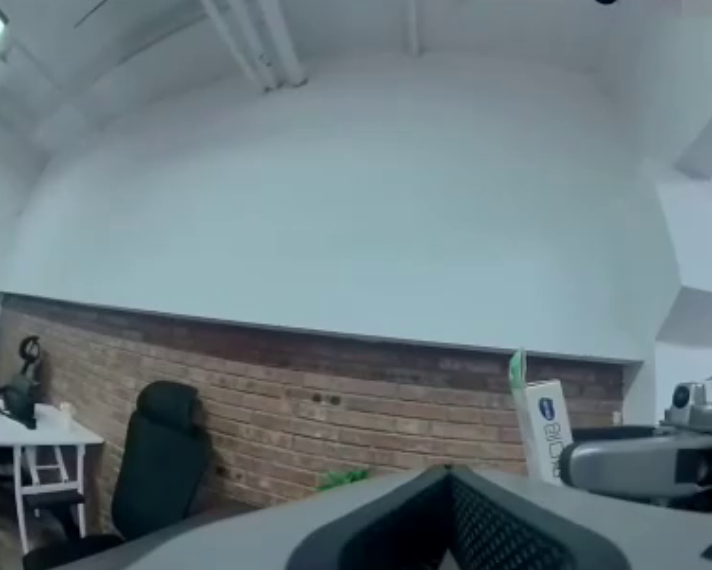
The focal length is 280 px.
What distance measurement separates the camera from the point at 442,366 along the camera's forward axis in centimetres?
93.9

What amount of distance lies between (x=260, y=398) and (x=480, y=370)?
2.775 ft

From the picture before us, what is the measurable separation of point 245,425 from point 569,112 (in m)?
2.031

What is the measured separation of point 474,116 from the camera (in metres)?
1.159

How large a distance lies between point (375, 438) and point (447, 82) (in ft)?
5.535

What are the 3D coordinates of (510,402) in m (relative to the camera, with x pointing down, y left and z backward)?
(0.406, -0.514, -0.823)

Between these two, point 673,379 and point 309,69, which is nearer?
point 673,379

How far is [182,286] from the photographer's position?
4.023 feet

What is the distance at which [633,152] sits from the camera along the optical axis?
86.4 cm

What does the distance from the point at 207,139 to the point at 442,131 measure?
4.335ft

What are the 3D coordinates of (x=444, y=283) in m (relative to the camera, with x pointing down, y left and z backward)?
(-0.010, -0.285, -0.906)

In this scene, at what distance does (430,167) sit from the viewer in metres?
1.098

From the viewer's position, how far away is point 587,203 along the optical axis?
86.5cm

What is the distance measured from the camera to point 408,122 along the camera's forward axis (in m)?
1.231

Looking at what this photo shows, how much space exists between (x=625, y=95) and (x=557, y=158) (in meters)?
0.600

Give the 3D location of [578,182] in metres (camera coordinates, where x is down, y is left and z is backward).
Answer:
(-0.454, -0.867, -0.907)

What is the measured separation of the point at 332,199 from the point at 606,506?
3.923 ft

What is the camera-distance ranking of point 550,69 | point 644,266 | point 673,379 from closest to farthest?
1. point 673,379
2. point 644,266
3. point 550,69

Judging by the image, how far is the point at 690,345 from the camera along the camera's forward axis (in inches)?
20.29

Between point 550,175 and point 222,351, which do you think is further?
point 222,351

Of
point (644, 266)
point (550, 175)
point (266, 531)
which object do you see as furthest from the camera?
point (550, 175)

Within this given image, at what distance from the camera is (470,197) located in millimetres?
1000

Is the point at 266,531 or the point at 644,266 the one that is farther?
the point at 644,266
